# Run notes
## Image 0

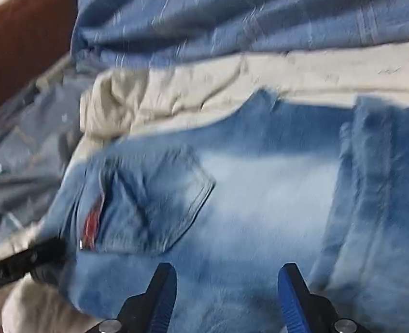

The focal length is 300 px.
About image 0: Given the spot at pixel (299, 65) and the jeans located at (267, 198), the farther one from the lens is the spot at pixel (299, 65).
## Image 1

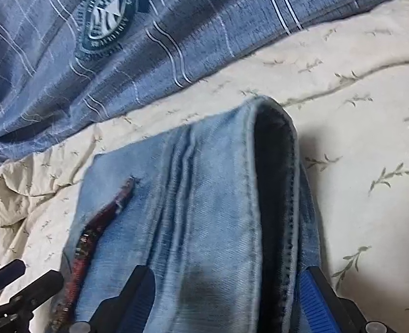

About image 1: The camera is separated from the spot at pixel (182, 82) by 38.6 centimetres.
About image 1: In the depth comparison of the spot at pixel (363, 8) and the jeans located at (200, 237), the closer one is the jeans located at (200, 237).
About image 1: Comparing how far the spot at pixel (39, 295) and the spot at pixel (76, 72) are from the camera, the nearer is the spot at pixel (39, 295).
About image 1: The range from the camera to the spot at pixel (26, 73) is 52.3 centimetres.
